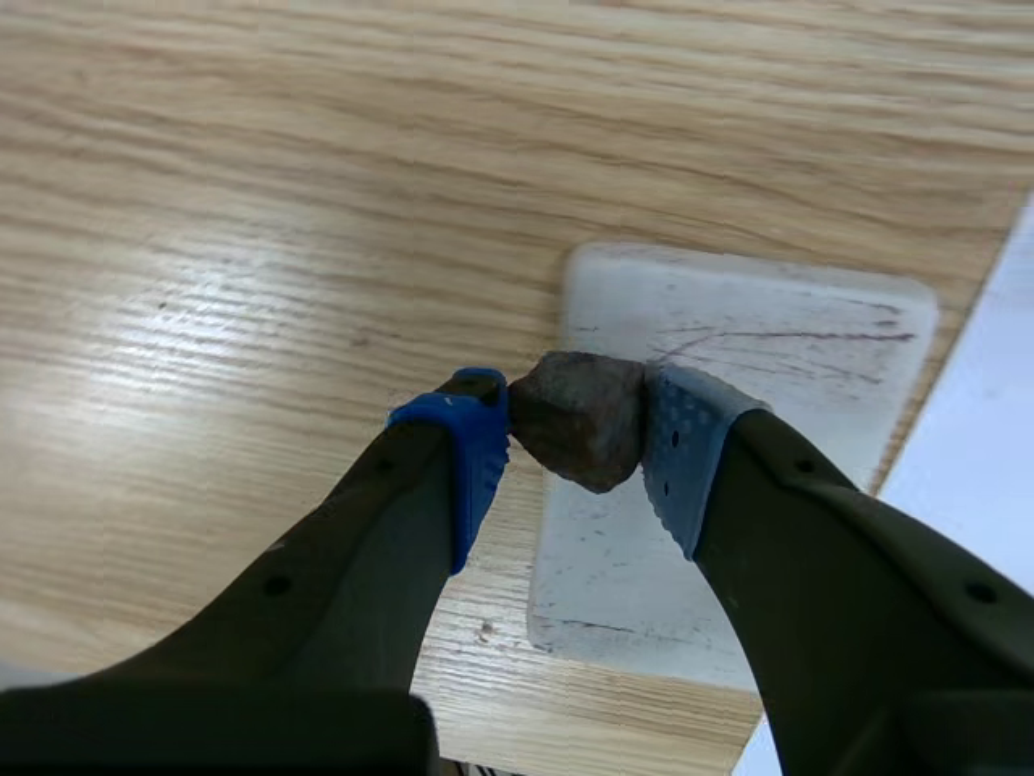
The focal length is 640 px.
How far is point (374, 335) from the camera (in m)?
0.13
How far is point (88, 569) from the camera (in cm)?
18.9
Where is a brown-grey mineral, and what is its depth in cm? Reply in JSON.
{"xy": [582, 417], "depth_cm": 12.4}
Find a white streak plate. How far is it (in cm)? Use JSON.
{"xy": [776, 372], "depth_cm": 10.9}
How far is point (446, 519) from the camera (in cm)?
11.7
